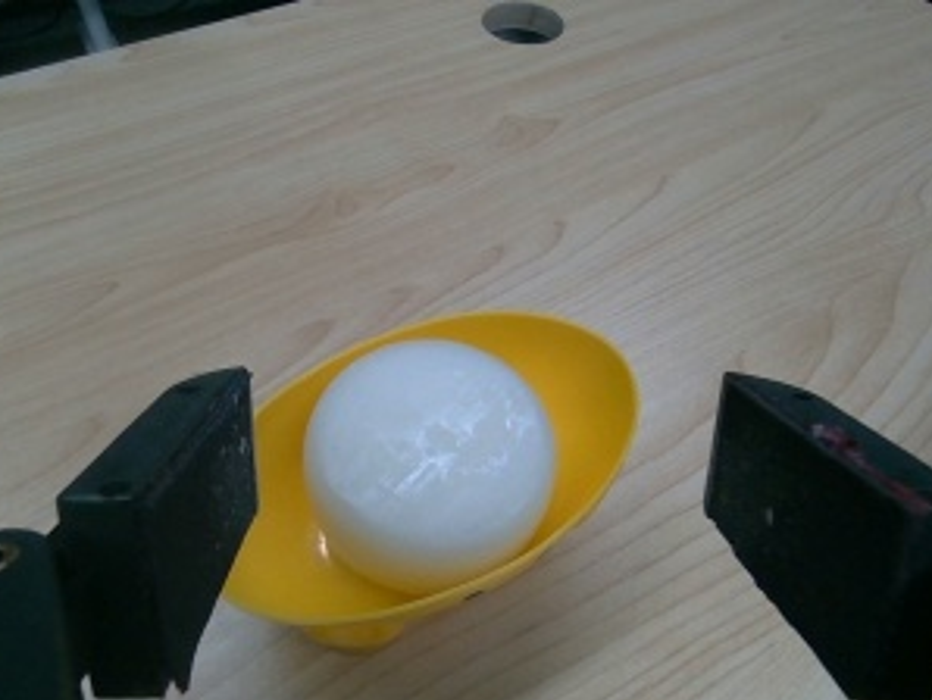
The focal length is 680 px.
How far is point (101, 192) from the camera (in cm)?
30.9
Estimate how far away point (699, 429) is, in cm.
24.6
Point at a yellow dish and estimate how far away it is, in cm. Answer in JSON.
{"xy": [292, 585], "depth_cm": 17.4}
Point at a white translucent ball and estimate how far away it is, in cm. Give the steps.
Position in the image: (426, 435)
Edges: (313, 501), (547, 423)
Apparent size = √((547 - 313)² + (501 - 423)²) = 247 px
True size ≈ 6.2 cm
Depth = focal length × true size / apparent size = 680 × 6.2 / 247 = 17.1 cm
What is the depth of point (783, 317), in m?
0.28
